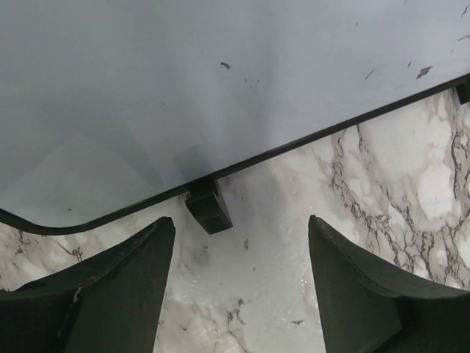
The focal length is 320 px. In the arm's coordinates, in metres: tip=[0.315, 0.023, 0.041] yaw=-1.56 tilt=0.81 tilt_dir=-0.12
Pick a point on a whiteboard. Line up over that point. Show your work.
Whiteboard: pixel (108, 97)
Spot straight below the gripper: (235, 214)
Gap right in the picture ≈ -0.041 m
Gap up in the picture ≈ 0.047 m
Picture right, in the arm's axes = (cos(yaw), sin(yaw)) = (cos(-1.56), sin(-1.56)) = (0.011, -1.000)
Picture up, in the arm's axes = (-sin(yaw), cos(yaw)) = (1.000, 0.011)
Move = gap right × picture right + gap up × picture up = -0.041 × (0.011, -1.000) + 0.047 × (1.000, 0.011) = (0.047, 0.042) m
New position = tip + move = (0.315, 0.023) + (0.047, 0.042) = (0.362, 0.065) m
Distance to move = √(0.047² + 0.042²) = 0.063 m
Lined up to begin with (within 0.02 m)? 0.063 ≥ 0.02, so no
